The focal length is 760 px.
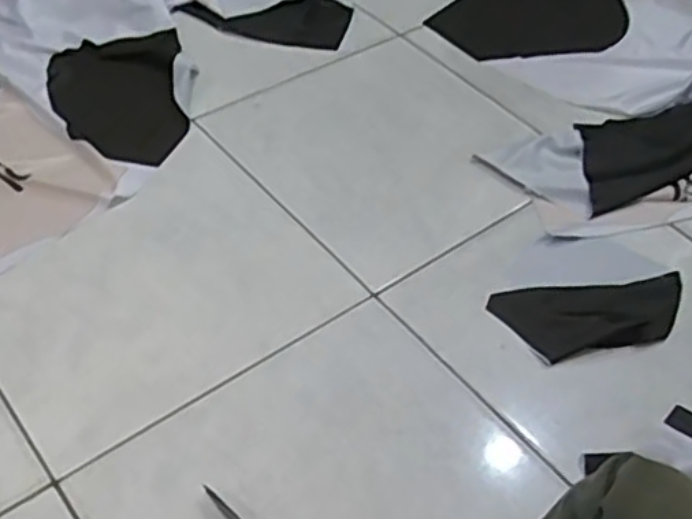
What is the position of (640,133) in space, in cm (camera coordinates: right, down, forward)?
(42.8, -18.2, 112.9)

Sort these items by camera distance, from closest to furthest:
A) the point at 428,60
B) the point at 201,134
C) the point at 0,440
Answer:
1. the point at 0,440
2. the point at 201,134
3. the point at 428,60

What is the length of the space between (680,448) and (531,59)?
2.223 ft

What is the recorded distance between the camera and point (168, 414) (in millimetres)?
762

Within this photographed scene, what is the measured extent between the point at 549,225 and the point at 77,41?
0.75m

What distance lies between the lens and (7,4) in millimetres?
1214

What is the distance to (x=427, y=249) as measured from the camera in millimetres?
941

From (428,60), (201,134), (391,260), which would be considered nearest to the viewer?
(391,260)

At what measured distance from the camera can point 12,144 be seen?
997mm

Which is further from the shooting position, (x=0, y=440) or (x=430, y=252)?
(x=430, y=252)

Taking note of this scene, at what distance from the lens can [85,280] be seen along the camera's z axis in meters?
0.86

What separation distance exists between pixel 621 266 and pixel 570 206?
10.9cm

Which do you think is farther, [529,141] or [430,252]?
[529,141]

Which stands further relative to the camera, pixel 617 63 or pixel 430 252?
pixel 617 63

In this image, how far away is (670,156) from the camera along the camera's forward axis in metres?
1.08

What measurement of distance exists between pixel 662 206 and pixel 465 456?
1.577ft

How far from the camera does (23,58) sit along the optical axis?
3.726 feet

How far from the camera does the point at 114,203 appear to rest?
3.104ft

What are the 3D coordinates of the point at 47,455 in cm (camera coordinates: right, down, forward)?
(-28.7, 18.8, 71.8)

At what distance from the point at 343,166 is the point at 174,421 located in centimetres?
42.9

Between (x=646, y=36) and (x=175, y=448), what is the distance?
3.376 feet

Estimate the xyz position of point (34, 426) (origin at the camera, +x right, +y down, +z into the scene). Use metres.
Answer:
(-0.306, 0.164, 0.736)

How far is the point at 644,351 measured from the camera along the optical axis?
866mm
